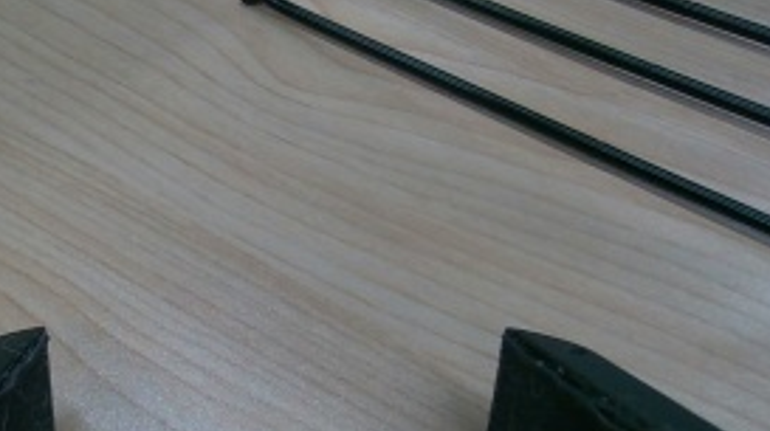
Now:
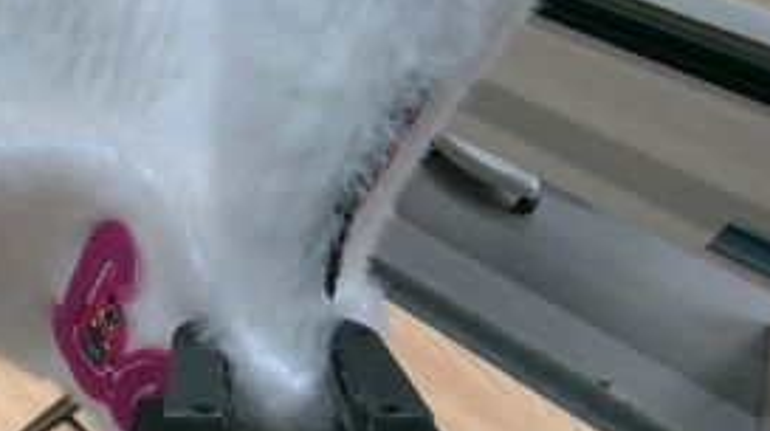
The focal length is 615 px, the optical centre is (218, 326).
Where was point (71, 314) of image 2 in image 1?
out of view
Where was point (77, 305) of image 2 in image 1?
out of view
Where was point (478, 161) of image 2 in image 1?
out of view
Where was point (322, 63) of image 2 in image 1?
out of view
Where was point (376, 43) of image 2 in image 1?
out of view
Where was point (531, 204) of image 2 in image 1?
out of view
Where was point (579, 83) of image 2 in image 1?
out of view
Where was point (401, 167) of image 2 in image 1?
out of view
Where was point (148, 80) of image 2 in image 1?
out of view
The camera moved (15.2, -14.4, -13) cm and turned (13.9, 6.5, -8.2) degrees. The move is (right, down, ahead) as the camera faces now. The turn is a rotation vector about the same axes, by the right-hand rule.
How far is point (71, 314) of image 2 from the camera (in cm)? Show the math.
In image 1: out of view, so can't triangulate
Depth ≈ 14.3 cm
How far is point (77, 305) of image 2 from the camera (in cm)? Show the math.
In image 1: out of view, so can't triangulate
Depth ≈ 13.9 cm
